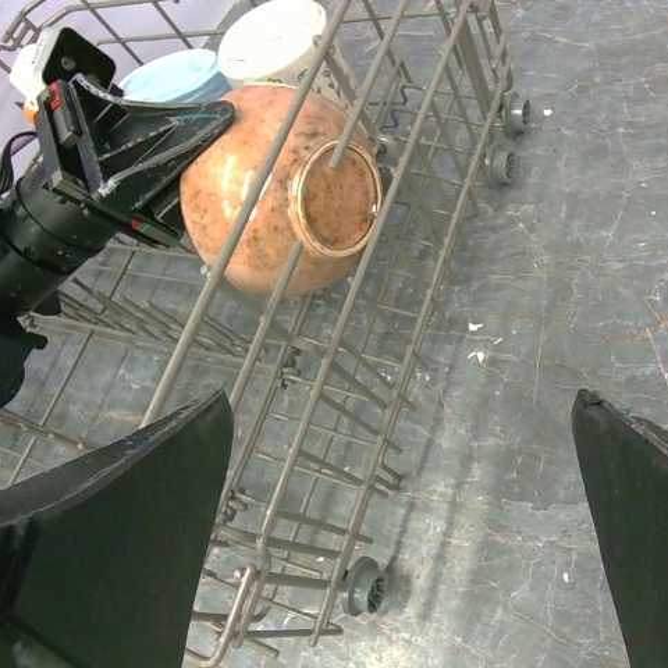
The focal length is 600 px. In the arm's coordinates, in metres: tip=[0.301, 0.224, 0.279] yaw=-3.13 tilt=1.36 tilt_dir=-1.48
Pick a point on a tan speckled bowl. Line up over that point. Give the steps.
Tan speckled bowl: pixel (317, 201)
Spot straight below the gripper: (550, 542)
Offset right in the picture ≈ -0.084 m
Offset up in the picture ≈ 0.159 m
Picture right, in the arm's axes = (cos(yaw), sin(yaw)) = (cos(-3.13), sin(-3.13)) = (-1.000, -0.012)
Picture up, in the arm's axes = (-sin(yaw), cos(yaw)) = (0.012, -1.000)
Move = offset right × picture right + offset up × picture up = -0.084 × (-1.000, -0.012) + 0.159 × (0.012, -1.000) = (0.086, -0.158) m
New position = tip + move = (0.301, 0.224) + (0.086, -0.158) = (0.387, 0.066) m
Distance to move = √(0.086² + (-0.158)²) = 0.180 m
Already lined up (within 0.02 m)? 0.180 ≥ 0.02, so no
